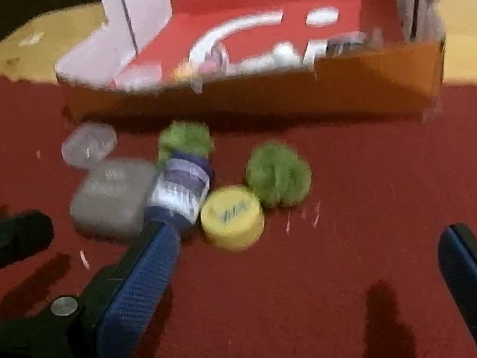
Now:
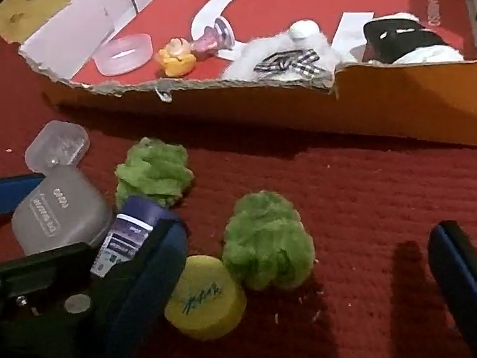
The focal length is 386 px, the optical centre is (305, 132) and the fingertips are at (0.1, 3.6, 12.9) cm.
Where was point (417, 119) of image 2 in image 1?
[370, 95]
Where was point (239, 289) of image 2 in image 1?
[259, 206]
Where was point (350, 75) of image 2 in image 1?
[323, 62]
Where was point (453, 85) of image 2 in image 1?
[391, 66]
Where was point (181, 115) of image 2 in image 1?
[196, 111]
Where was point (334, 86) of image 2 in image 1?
[314, 71]
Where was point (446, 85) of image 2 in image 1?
[386, 66]
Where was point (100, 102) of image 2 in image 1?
[132, 106]
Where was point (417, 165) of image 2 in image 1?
[374, 130]
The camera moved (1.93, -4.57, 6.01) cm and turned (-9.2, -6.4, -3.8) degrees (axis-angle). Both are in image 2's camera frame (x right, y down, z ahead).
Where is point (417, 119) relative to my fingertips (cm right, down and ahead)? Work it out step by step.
Same point in image 1: (370, 95)
Lens distortion: small
Corrected for the turn = (370, 95) rotated by (9.2, 6.4, 3.8) degrees = (423, 35)
Disparity in y = 35 - 119 = -84 px
Pixels from centre = 35 - 132 = -97 px
Depth = (focal length * move down - pixels from centre * move ahead) / disparity = (386 * (-4.57) - (-97) * 6.01) / (-84) = (-1764.02 - (-582.97)) / (-84) = -1181.05 / (-84) = 14.1 cm
Right of the camera = (x - centre x) * depth / focal length = (417 - 305) * 14.1 / 386 = 4.1 cm
Down from the camera = (y - centre y) * depth / focal length = (119 - 132) * 14.1 / 386 = -0.5 cm
From the fingertips = (right, down, depth) - fingertips = (4.1, -0.5, 14.1) - (0.1, 3.6, 12.9) = (4.0, -4.1, 1.2) cm
Would the fingertips close on that exact spot? no
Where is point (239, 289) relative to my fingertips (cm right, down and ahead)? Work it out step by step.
Same point in image 1: (259, 206)
Lens distortion: large, but it mostly cancels out here
Corrected for the turn = (259, 206) rotated by (9.2, 6.4, 3.8) degrees = (300, 141)
Disparity in y = 141 - 289 = -148 px
Pixels from centre = 141 - 132 = 9 px
Depth = (focal length * move down - pixels from centre * move ahead) / disparity = (386 * (-4.57) - 9 * 6.01) / (-148) = (-1764.02 - 54.09) / (-148) = -1818.11 / (-148) = 12.3 cm
Right of the camera ≈ -2.2 cm
Down from the camera ≈ 5.3 cm
From the fingertips = (right, down, depth) - fingertips = (-2.2, 5.3, 12.3) - (0.1, 3.6, 12.9) = (-2.3, 1.7, -0.6) cm
Would the fingertips close on that exact spot? maybe
